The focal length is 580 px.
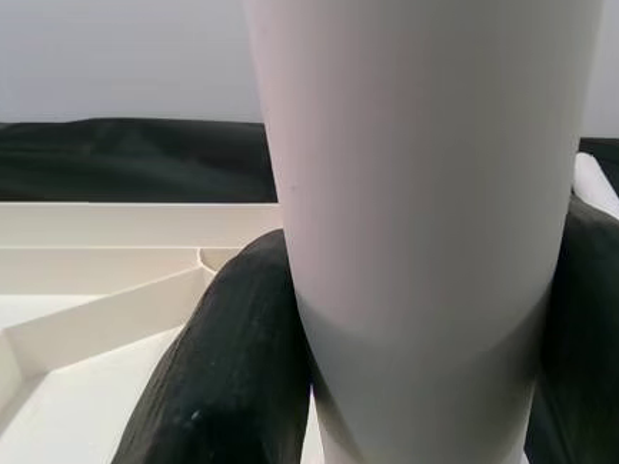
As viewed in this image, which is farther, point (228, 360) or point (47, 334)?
point (47, 334)

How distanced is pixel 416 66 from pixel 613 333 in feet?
0.113

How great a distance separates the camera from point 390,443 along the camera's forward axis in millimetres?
76

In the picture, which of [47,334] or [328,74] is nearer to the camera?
[328,74]

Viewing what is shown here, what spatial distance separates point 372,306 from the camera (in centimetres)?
6.4

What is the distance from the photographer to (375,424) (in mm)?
76

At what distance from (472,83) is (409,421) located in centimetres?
4.3

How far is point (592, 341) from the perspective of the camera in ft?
0.203

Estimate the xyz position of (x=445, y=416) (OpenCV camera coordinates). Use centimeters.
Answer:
(1.7, 2.3, 7.2)

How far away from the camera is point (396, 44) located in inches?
2.01

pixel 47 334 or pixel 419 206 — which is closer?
pixel 419 206

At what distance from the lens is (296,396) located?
2.83 inches

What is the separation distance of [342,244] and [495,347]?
0.022m

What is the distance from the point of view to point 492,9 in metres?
0.049

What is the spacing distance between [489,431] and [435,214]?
3.6 centimetres

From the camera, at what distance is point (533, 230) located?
6.0 centimetres

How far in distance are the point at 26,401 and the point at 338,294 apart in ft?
0.858

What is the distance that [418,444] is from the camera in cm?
7.5

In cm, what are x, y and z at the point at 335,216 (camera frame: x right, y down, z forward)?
(0.3, -0.2, 6.1)

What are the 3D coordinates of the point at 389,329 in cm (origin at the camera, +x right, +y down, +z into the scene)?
(0.9, 1.1, 6.5)
